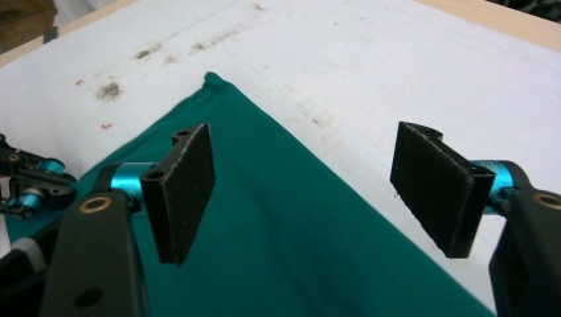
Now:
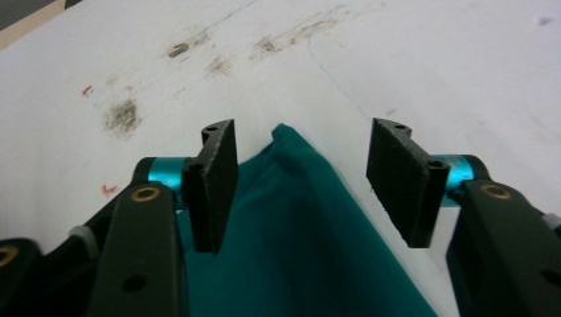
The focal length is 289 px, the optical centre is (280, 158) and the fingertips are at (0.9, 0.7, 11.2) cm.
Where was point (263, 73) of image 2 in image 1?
[198, 59]
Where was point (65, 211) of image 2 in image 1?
[78, 142]
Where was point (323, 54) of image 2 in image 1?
[232, 47]
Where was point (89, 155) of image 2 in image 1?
[88, 113]
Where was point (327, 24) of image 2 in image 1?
[232, 33]
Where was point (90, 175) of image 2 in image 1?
[91, 122]
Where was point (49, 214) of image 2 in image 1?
[66, 145]
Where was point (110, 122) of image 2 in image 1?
[100, 95]
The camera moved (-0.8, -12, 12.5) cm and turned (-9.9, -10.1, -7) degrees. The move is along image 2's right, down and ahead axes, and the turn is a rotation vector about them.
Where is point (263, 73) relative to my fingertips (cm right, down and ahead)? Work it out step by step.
Match in image 1: (198, 59)
Lens distortion: small
Without the rotation = (198, 59) rotated by (9.9, 10.1, 7) degrees = (263, -4)
Shift in y = -4 - 73 = -77 px
Pixels from centre = -4 - 158 = -162 px
Depth = (focal length · move down - pixels from centre · move ahead) / shift = (289 · (-12) - (-162) · 12.5) / (-77) = (-3468 - (-2025)) / (-77) = -1443 / (-77) = 18.7 cm
Right of the camera = (x - centre x) · depth / focal length = (263 - 280) · 18.7 / 289 = -1.1 cm
Down from the camera = (y - centre y) · depth / focal length = (73 - 158) · 18.7 / 289 = -5.5 cm
Offset = (right, down, depth) - fingertips = (-1.1, -5.5, 18.7) - (0.9, 0.7, 11.2) = (-2.0, -6.2, 7.5) cm
Is that point where the fingertips would close? no
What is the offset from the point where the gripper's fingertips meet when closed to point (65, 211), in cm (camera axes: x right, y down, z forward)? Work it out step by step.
Match in image 1: (78, 142)
Lens distortion: small
Without the rotation = (78, 142) rotated by (9.9, 10.1, 7) degrees = (147, 75)
Shift in y = 75 - 211 = -136 px
Pixels from centre = 75 - 158 = -83 px
Depth = (focal length · move down - pixels from centre · move ahead) / shift = (289 · (-12) - (-83) · 12.5) / (-136) = (-3468 - (-1037.5)) / (-136) = -2430.5 / (-136) = 17.9 cm
Right of the camera ≈ -13.5 cm
Down from the camera ≈ 3.4 cm
Offset = (right, down, depth) - fingertips = (-13.5, 3.4, 17.9) - (0.9, 0.7, 11.2) = (-14.4, 2.7, 6.7) cm
Is that point where the fingertips would close? no
